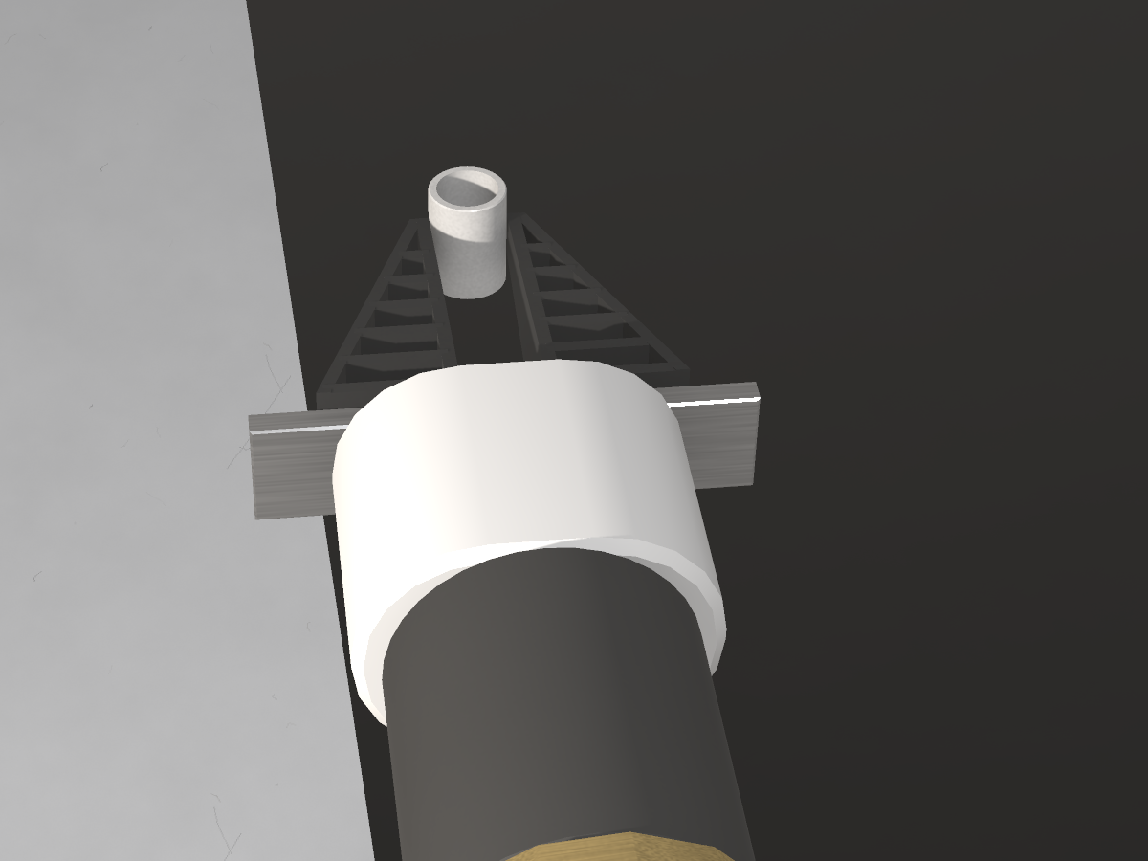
line length the cap near column 469, row 231 to point column 759, row 816	73.8 cm.
the cap near column 469, row 231 distance from lens	61.8 cm.
closer to camera (point column 759, row 816 vs point column 319, row 377)	Point column 319, row 377.
distance from point column 36, row 648 to point column 830, row 362	62.7 cm.
distance camera to point column 830, row 362	101.8 cm.
depth reading for point column 36, row 648	149.9 cm.
